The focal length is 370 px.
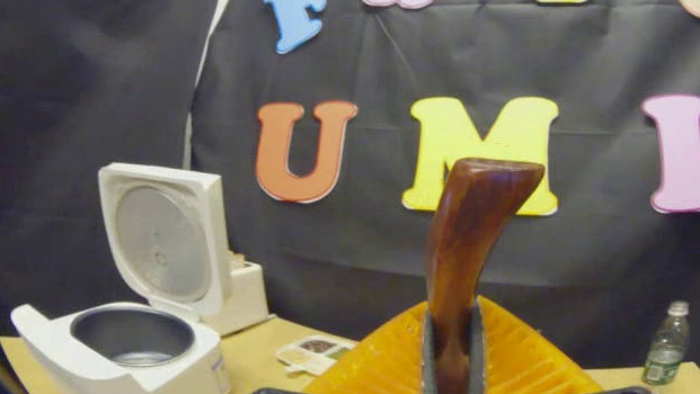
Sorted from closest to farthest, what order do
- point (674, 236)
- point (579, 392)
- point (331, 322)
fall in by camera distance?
point (579, 392) → point (674, 236) → point (331, 322)

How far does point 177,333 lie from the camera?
1.449 ft

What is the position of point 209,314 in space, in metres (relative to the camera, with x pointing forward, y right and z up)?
(0.483, -0.217, -0.196)

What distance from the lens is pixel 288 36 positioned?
107.3cm

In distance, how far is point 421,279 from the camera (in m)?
0.797

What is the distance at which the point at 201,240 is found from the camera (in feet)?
1.493

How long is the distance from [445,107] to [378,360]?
2.735ft

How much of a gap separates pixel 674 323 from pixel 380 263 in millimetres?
628

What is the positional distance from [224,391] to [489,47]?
1002mm

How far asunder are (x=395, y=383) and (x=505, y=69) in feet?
2.909

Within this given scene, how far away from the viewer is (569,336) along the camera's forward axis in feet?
2.124

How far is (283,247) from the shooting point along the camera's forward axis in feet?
3.087

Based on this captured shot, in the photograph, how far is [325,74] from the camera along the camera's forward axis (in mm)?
1005

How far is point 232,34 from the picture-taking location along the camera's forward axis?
1.157 meters

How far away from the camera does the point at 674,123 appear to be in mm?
548

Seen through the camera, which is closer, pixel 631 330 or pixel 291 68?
pixel 631 330

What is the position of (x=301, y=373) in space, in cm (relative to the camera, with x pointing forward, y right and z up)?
(62.9, -11.7, -38.5)

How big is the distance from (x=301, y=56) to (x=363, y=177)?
0.500 m

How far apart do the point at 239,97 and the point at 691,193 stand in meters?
1.287

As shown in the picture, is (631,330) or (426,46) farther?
(426,46)

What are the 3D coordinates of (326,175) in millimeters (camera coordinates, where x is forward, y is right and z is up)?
(950, -63, 63)

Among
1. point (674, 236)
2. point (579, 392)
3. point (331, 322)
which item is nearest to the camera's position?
point (579, 392)

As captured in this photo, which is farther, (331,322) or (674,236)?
(331,322)
